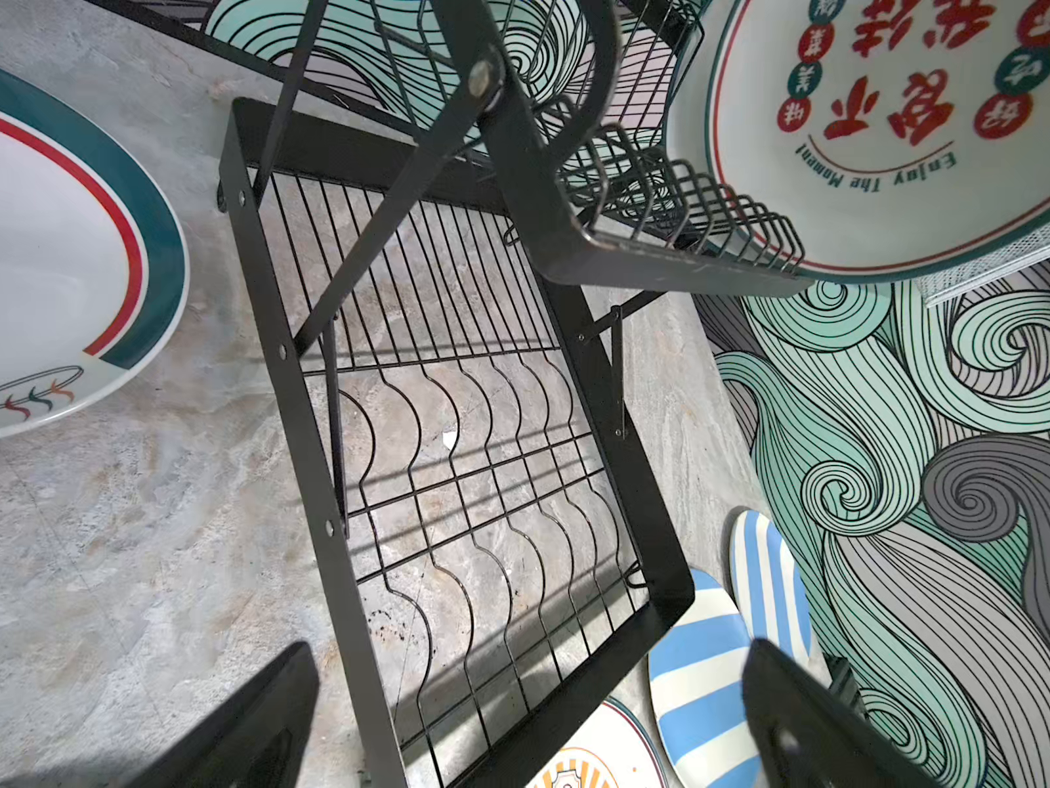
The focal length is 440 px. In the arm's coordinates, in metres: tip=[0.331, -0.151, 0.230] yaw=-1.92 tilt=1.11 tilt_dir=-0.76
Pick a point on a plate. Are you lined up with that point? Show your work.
Plate: pixel (46, 250)
Going straight down, the gripper lands at: (290, 657)
Gap right in the image ≈ -0.163 m
Gap up in the image ≈ 0.177 m
Image right, in the arm's axes = (cos(yaw), sin(yaw)) = (cos(-1.92), sin(-1.92)) = (-0.342, -0.940)
Image up, in the arm's axes = (-sin(yaw), cos(yaw)) = (0.940, -0.342)
Move = gap right × image right + gap up × image up = -0.163 × (-0.342, -0.940) + 0.177 × (0.940, -0.342) = (0.222, 0.093) m
New position = tip + move = (0.331, -0.151) + (0.222, 0.093) = (0.553, -0.058) m
Length of the move = √(0.222² + 0.093²) = 0.241 m
Lined up (within 0.02 m)? 0.241 ≥ 0.02, so no
